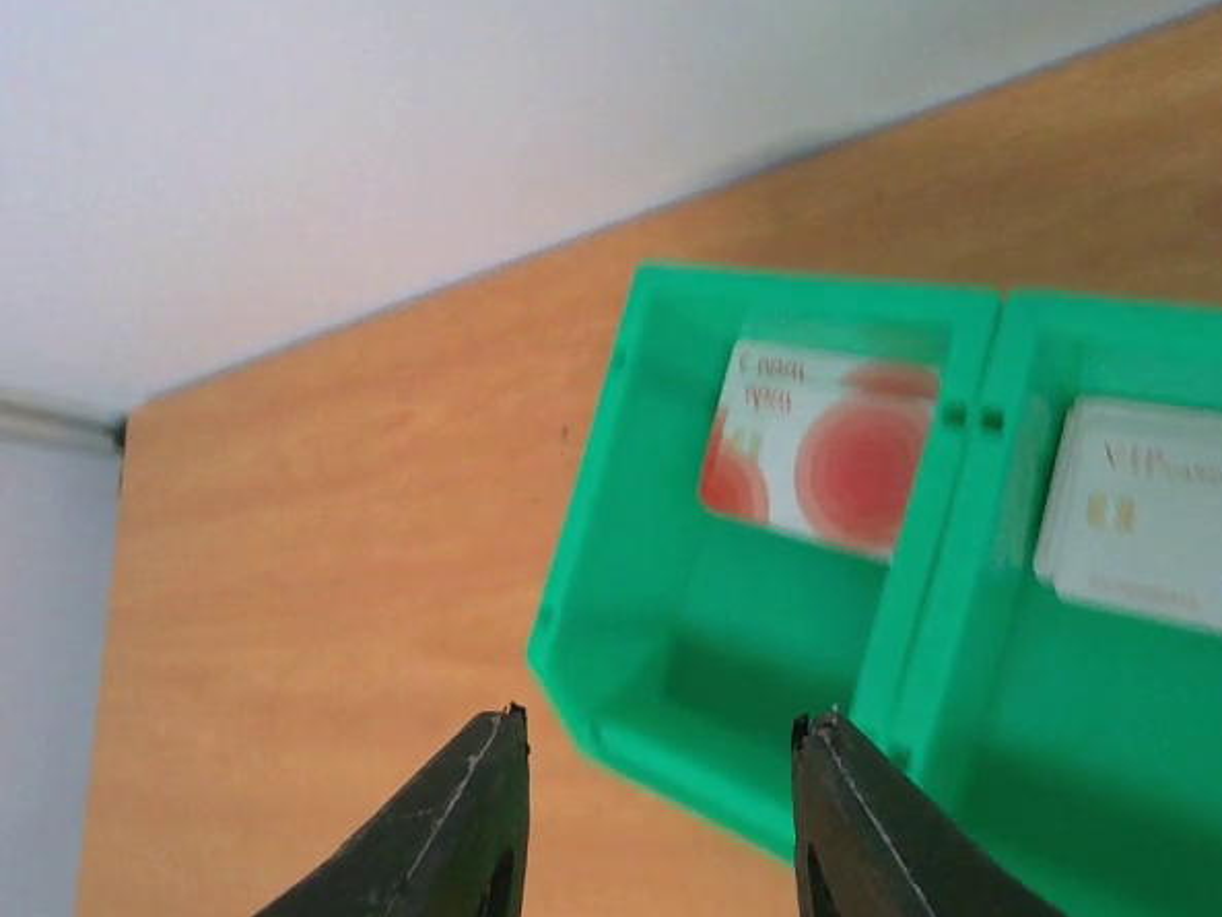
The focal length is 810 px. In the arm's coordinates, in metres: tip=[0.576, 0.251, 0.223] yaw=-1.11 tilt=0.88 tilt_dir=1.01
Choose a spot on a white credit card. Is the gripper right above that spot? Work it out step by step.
White credit card: pixel (1183, 512)
Spot straight below the gripper: (936, 715)
Gap right in the picture ≈ 0.059 m
Gap up in the picture ≈ 0.054 m
Picture right, in the arm's axes = (cos(yaw), sin(yaw)) = (cos(-1.11), sin(-1.11)) = (0.445, -0.896)
Picture up, in the arm's axes = (-sin(yaw), cos(yaw)) = (0.896, 0.445)
Move = gap right × picture right + gap up × picture up = 0.059 × (0.445, -0.896) + 0.054 × (0.896, 0.445) = (0.075, -0.029) m
Goal = tip + move = (0.576, 0.251) + (0.075, -0.029) = (0.651, 0.222) m
Distance to move = √(0.075² + (-0.029)²) = 0.080 m
Lined up (within 0.02 m)? 0.080 ≥ 0.02, so no
